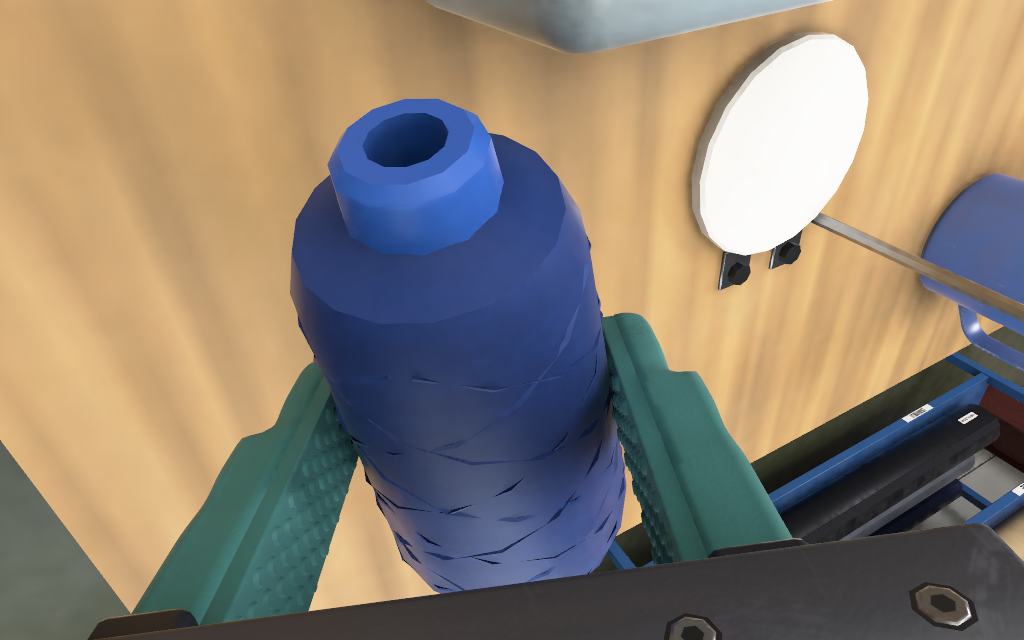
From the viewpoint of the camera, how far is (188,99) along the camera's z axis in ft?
0.55

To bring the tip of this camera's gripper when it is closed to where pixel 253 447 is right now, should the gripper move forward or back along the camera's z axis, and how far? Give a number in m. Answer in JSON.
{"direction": "back", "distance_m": 0.034}

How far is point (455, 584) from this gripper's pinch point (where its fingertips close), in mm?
50

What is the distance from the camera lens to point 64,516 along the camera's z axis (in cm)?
20.9

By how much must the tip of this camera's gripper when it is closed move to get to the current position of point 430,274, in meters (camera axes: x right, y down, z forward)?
(-0.003, -0.019, -0.064)

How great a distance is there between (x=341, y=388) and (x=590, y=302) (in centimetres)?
4.3

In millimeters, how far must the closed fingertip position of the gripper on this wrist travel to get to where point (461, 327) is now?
65

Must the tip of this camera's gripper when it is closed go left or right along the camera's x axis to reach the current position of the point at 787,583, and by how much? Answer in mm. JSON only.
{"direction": "right", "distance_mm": 32}

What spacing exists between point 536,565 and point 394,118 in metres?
0.10

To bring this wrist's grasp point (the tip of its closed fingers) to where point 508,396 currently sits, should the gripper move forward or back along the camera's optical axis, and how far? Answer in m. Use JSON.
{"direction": "back", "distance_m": 0.054}

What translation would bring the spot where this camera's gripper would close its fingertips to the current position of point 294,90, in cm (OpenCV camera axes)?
(-5.2, -7.6, 2.7)

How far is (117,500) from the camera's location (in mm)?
216

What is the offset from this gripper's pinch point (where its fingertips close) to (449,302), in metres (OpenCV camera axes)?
(-0.001, -0.015, -0.064)

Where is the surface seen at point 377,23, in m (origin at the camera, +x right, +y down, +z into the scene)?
(-0.037, -0.082, 0.181)

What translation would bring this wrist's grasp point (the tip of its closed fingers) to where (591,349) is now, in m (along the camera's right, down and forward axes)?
(0.021, -0.007, -0.041)

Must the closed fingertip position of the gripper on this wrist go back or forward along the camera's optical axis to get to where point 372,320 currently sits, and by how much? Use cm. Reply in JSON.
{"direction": "back", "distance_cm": 6.4}

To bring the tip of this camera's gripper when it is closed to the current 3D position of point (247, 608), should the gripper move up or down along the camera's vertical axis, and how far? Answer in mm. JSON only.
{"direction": "down", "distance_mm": 27}

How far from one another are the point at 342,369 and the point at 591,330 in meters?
0.04

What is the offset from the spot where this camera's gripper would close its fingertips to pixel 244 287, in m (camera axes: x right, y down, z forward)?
(-0.075, -0.022, 0.048)

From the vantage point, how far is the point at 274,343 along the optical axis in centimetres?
21.5
